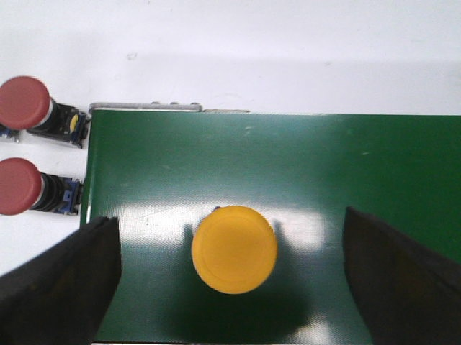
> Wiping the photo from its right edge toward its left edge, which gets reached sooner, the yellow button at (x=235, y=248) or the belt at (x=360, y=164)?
the belt
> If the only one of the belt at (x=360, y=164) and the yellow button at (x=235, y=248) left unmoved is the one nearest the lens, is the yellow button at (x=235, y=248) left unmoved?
yes
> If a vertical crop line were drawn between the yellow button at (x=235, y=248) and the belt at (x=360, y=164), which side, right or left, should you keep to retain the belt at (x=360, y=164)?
right
